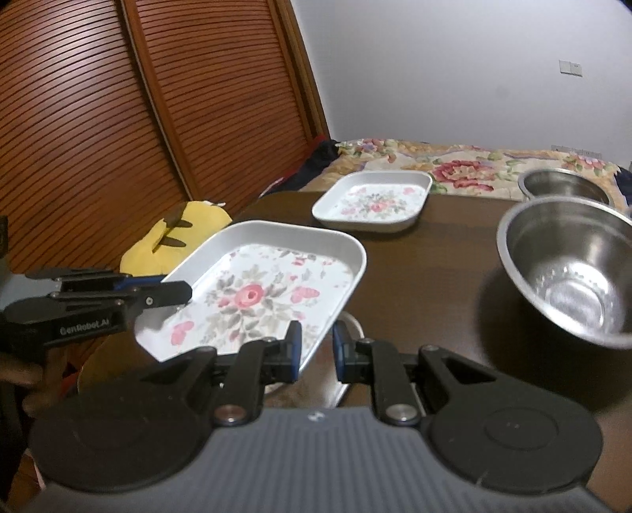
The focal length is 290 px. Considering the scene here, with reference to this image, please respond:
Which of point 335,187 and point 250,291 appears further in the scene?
point 335,187

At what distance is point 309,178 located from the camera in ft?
3.848

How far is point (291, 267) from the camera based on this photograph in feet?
0.645

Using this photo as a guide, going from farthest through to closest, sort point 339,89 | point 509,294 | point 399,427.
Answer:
point 339,89 → point 509,294 → point 399,427

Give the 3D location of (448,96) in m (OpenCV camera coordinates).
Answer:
(0.906, -1.120, 1.654)

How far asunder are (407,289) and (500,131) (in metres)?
2.004

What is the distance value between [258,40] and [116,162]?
781 mm

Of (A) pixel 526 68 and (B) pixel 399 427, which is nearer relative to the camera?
(B) pixel 399 427

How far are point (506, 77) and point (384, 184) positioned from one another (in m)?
1.798

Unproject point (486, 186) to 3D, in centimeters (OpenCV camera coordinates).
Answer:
(59.8, -25.3, 89.1)

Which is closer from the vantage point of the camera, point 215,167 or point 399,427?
point 399,427

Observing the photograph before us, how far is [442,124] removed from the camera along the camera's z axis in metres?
1.806

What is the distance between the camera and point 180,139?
811 millimetres

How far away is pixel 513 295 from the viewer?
8.35 inches

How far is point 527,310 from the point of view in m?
0.195

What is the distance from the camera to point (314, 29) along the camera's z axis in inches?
69.67

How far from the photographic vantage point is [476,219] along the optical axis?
0.313 m

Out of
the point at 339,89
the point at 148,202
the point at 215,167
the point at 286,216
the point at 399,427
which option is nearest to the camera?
the point at 399,427

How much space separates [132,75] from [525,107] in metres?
2.143

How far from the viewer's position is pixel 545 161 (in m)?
0.925

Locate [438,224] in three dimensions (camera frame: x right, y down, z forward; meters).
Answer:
(0.143, -0.040, 0.325)

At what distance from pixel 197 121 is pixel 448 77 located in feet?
5.479

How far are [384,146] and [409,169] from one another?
0.274 metres
